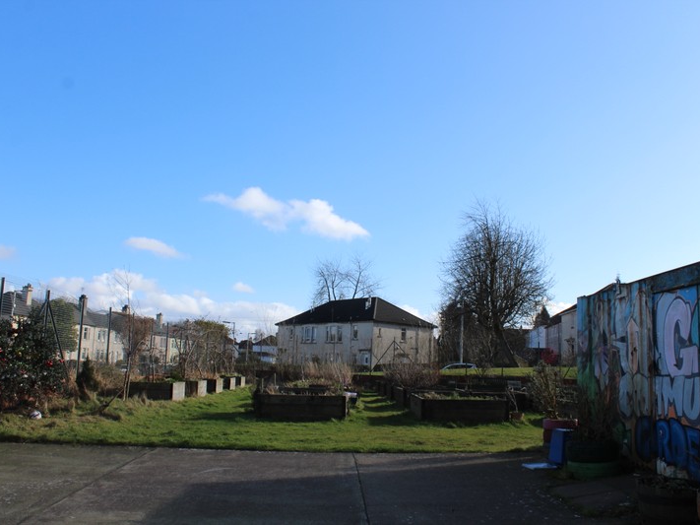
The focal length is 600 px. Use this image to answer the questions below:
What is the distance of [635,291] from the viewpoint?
851 centimetres

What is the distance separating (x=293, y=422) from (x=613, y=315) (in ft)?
24.9

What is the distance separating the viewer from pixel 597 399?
8694mm

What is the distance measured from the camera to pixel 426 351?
4030 cm

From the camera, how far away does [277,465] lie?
8.92m

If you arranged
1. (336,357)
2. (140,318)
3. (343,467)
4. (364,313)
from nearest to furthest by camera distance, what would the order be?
(343,467) → (140,318) → (336,357) → (364,313)

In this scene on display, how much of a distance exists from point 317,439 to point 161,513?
5267 millimetres

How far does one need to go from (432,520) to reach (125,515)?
3091 millimetres

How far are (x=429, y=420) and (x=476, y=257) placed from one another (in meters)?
27.7

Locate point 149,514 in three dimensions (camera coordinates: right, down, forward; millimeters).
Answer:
(-2039, 2561, 6133)

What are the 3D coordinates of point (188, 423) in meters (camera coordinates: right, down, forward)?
(-3.48, 3.46, 13.02)

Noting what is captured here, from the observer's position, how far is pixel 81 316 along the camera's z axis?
54.1ft

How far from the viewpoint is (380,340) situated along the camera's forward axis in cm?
5771

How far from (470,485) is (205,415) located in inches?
332

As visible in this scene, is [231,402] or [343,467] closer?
[343,467]

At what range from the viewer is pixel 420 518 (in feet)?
20.2

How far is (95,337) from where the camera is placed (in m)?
20.8

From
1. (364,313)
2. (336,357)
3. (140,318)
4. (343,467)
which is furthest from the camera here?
(364,313)

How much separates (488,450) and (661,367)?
3.74 meters

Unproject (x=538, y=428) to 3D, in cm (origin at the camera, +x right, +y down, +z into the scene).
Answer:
(430, 380, 1377)

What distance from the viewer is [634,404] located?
8.46 metres

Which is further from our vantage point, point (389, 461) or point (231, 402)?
point (231, 402)

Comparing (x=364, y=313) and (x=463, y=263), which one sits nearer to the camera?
(x=463, y=263)
